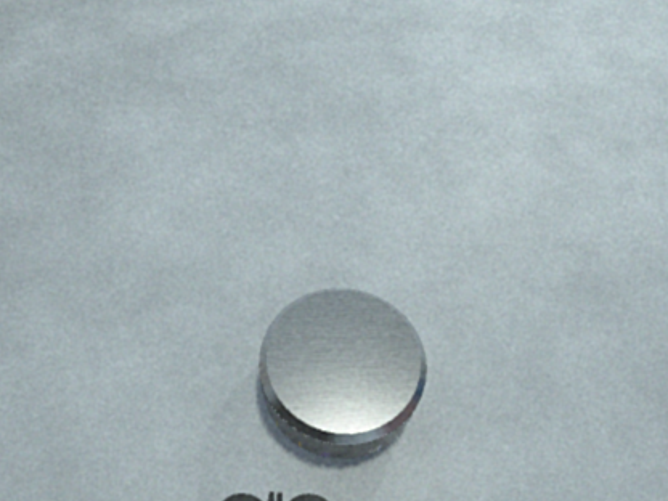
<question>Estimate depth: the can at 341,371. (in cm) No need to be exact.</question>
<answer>Depth: 25 cm.</answer>
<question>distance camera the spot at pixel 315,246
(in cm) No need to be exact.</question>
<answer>Roughly 33 cm.</answer>
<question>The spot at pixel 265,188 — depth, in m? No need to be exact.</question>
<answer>Approximately 0.36 m.</answer>
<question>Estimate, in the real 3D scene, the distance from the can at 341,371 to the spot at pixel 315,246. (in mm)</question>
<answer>approx 109 mm</answer>
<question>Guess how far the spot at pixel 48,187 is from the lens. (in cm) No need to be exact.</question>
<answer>Looks like 35 cm.</answer>
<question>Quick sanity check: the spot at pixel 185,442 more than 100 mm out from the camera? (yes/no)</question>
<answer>Yes</answer>
